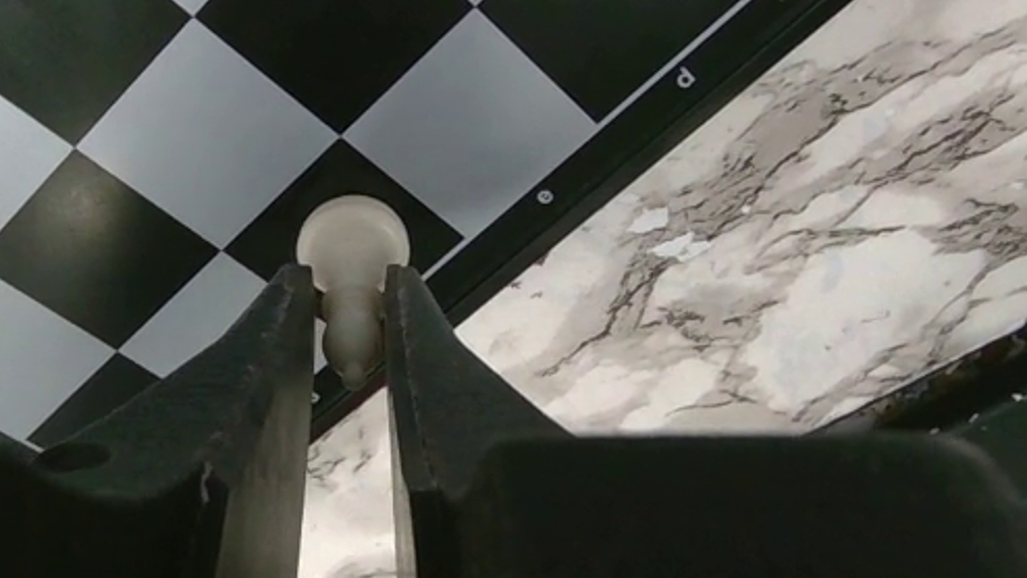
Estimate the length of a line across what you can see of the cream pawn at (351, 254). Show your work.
Real span ~ 2.7 cm
Opposite edges: (322, 347), (369, 197)
Span in pixels = sqrt((369 - 322)**2 + (347 - 197)**2) = 157 px
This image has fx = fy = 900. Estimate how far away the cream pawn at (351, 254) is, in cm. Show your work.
Distance from the camera = focal length * real span / span in pixels = 900 * 2.7 / 157 = 15.5 cm
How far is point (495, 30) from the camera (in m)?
0.146
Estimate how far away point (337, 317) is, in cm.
15.0
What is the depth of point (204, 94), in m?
0.147
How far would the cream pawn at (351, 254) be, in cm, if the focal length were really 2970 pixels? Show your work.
Distance from the camera = focal length * real span / span in pixels = 2970 * 2.7 / 157 = 51.1 cm
